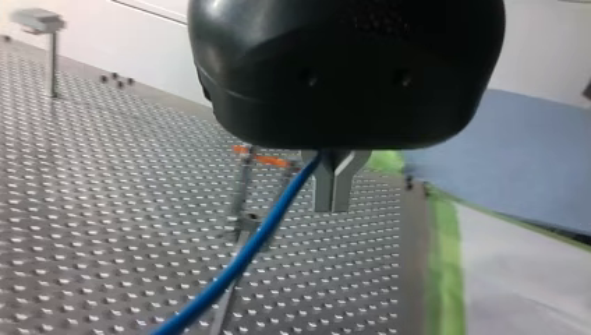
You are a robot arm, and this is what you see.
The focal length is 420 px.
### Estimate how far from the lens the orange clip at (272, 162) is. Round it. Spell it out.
Sixty centimetres

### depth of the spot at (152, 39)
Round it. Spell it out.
One hundred eighteen centimetres

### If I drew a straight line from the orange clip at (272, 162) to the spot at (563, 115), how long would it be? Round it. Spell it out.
Seventy-nine centimetres

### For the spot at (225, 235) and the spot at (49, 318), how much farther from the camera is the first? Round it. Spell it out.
Fourteen centimetres

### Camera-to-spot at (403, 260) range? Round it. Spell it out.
Forty-eight centimetres

